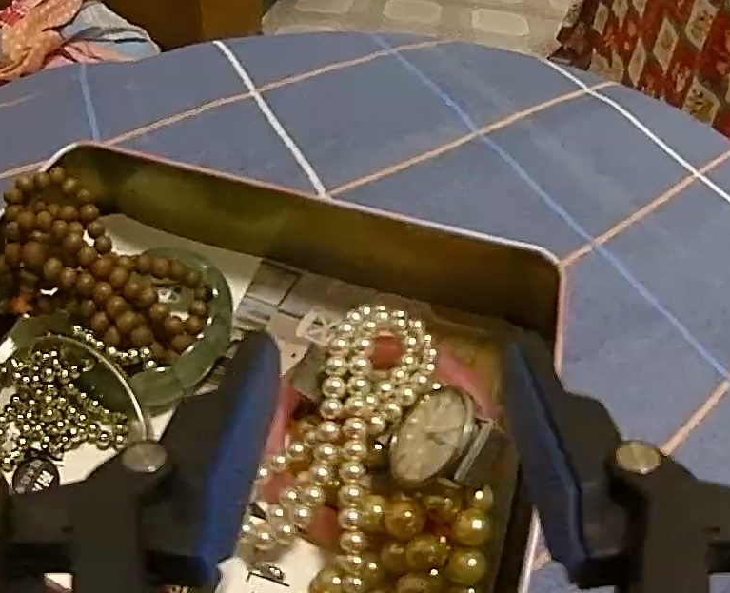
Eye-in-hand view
Looking through the camera, the surface at x=64, y=439 is about 177 mm away.
Looking through the camera, the surface at x=97, y=5 is about 997 mm away.
Looking through the camera, the surface at x=158, y=131 is about 286 mm away.
Looking through the camera, the surface at x=384, y=244 is about 207 mm away.
Looking through the camera, the surface at x=726, y=423 is about 193 mm away.
Looking through the camera, the surface at x=54, y=504 is about 75 mm away.
The camera is separated from the surface at x=212, y=84 by 312 mm.
